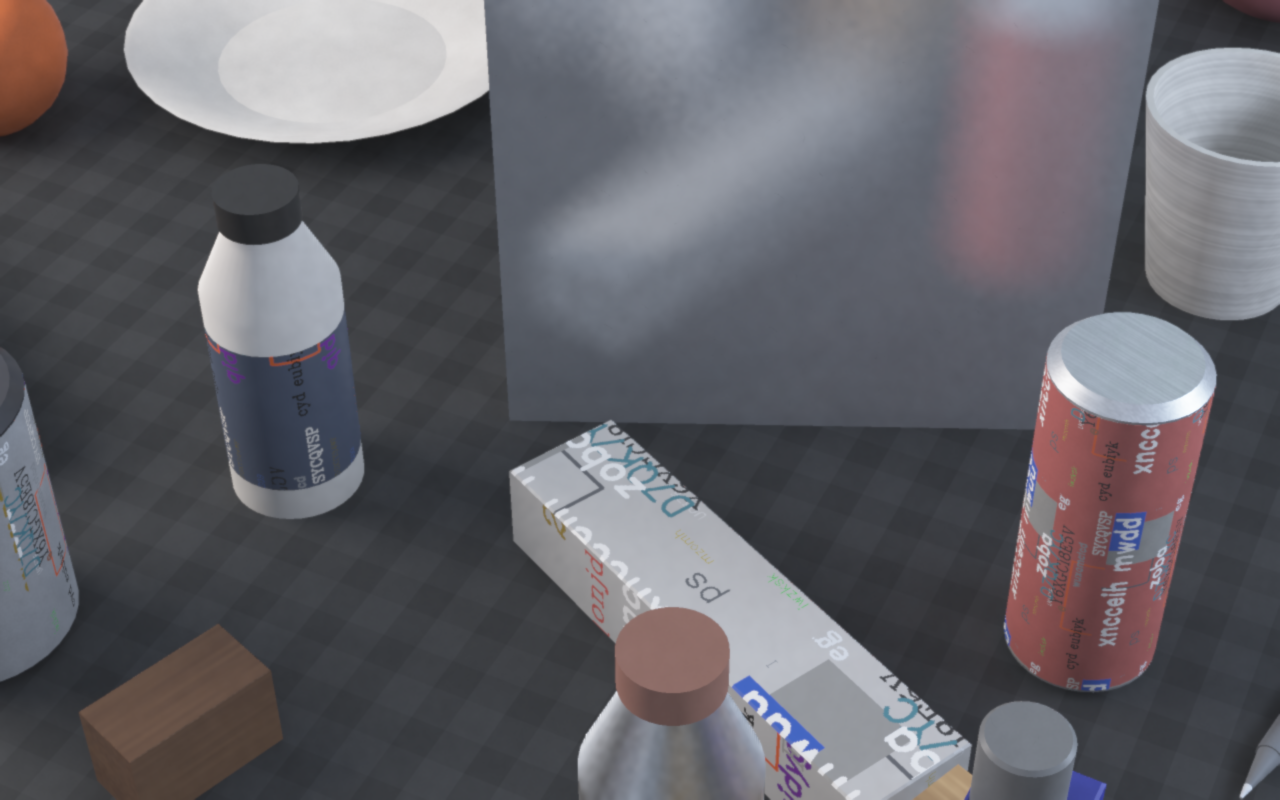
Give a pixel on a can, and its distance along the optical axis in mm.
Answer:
[1106,498], 683 mm

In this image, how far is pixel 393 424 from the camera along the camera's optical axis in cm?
85.6

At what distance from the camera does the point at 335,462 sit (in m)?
0.807

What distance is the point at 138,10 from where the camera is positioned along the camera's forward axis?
104.9cm

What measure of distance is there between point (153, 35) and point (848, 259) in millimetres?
415

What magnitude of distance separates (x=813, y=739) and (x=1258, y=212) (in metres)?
0.312

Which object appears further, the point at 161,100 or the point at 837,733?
the point at 161,100

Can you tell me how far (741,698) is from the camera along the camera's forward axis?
2.300ft

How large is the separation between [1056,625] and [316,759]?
0.838 ft

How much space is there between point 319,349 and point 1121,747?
0.313 meters

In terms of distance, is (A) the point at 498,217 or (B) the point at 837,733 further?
(A) the point at 498,217

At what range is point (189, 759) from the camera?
0.704m

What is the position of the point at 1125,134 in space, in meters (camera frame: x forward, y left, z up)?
(0.757, -0.171, 0.094)

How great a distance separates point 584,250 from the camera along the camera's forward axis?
0.799 metres

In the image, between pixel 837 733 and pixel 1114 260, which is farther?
pixel 1114 260

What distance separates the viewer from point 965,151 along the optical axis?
0.764 metres

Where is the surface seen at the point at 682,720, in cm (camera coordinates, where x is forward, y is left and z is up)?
(55.6, -1.1, -8.3)

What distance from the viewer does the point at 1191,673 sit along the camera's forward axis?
0.756 metres

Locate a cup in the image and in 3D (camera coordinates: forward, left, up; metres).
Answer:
(1211, 192), at (0.852, -0.227, 0.082)
